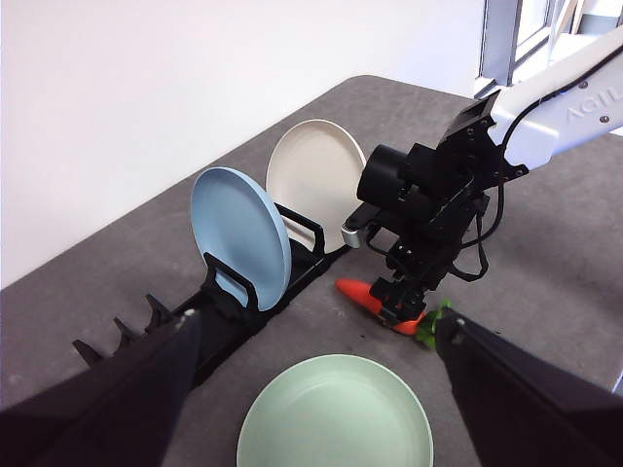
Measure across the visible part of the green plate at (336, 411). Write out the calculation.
Actual size ≈ 18.8 cm
Edges: (249, 411), (423, 411)
Size in pixels = 423 - 249 = 174 px
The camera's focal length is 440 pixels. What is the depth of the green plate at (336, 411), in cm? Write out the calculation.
Distance = focal length · actual size / size in pixels = 440 · 18.8 / 174 = 47.5 cm
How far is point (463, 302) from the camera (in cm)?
59.2
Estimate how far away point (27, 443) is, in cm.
6.4
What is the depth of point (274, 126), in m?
1.029
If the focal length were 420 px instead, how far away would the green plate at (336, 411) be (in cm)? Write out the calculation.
Distance = focal length · actual size / size in pixels = 420 · 18.8 / 174 = 45.4 cm
